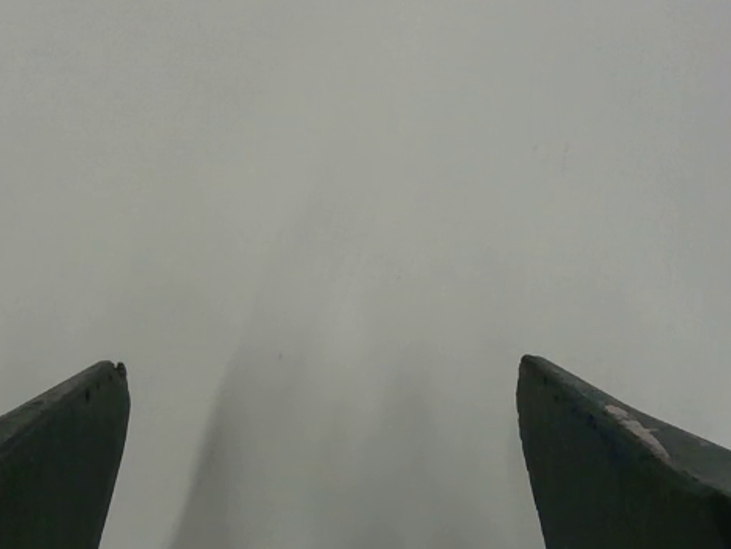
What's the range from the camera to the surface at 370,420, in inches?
Around 8.2 in.

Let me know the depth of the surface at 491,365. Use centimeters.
21.9 cm from the camera.

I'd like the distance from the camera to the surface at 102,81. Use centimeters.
Close to 27.8 cm.

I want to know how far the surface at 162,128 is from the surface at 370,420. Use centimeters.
It comes to 14.4 cm.

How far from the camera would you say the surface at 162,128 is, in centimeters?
Roughly 26.7 cm.

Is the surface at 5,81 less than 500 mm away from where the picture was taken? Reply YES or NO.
YES

